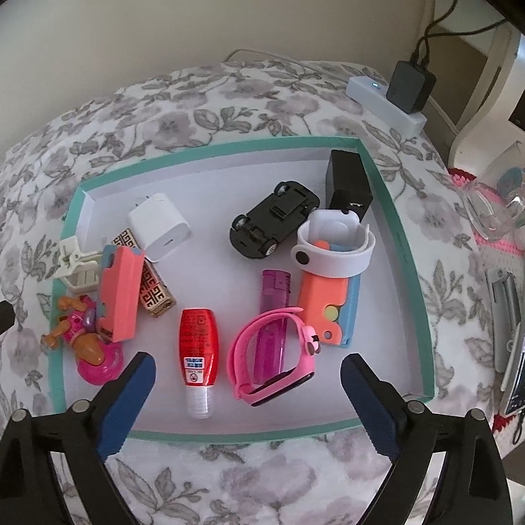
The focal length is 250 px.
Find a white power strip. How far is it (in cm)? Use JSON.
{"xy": [383, 102], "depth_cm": 21.8}
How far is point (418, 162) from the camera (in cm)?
21.5
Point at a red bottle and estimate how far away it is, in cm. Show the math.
Location: (197, 351)
Edge pixels: (179, 363), (218, 363)
Size in pixels = 218 - 179 = 39 px
Actual size ≈ 2.6 cm
Depth = focal length × actual size / size in pixels = 250 × 2.6 / 39 = 16.7 cm
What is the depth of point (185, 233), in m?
0.194
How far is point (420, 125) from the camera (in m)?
0.211
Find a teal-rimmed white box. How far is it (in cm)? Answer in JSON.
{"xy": [407, 258], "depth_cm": 15.8}
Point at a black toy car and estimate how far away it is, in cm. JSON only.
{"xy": [274, 219], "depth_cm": 17.5}
